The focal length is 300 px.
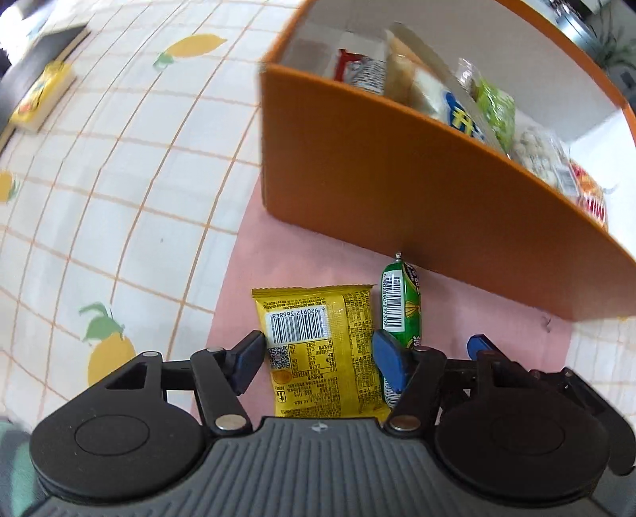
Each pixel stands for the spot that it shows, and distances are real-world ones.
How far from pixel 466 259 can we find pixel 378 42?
22.5 cm

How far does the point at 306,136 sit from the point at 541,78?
0.898 feet

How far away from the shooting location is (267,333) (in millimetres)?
142

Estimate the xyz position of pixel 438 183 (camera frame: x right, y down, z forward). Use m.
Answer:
(0.044, -0.030, 0.102)

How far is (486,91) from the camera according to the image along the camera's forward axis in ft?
0.51

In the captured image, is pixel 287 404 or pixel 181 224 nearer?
pixel 287 404

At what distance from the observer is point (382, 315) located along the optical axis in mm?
176

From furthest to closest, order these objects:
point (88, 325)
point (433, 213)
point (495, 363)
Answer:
1. point (88, 325)
2. point (433, 213)
3. point (495, 363)

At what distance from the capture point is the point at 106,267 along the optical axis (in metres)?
0.16

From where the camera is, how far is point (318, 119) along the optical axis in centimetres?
8.7

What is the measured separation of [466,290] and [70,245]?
29.2 cm

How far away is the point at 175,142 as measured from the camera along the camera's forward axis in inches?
7.22

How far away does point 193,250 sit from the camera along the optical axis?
0.17 m

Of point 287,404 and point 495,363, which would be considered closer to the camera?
point 495,363

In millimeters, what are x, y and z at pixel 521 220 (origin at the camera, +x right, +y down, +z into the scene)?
(85, -19, 103)

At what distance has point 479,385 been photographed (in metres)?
0.07

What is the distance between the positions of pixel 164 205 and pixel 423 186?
6.24 inches

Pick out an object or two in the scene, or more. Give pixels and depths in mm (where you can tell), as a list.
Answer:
- pink mat (247, 278): 176 mm
- yellow snack packet (318, 342): 144 mm
- orange box (398, 191): 116 mm
- yellow box (40, 96)
- lemon-print tablecloth (119, 179): 173 mm
- green snack stick (402, 310): 160 mm
